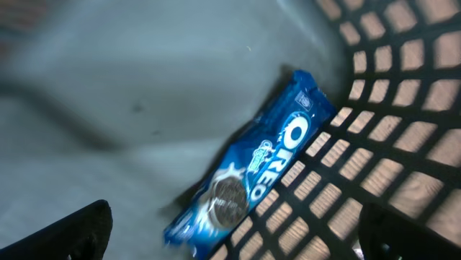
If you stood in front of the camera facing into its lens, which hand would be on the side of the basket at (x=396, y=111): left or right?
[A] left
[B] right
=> A
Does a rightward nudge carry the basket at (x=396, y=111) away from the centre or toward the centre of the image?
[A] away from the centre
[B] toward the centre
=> A
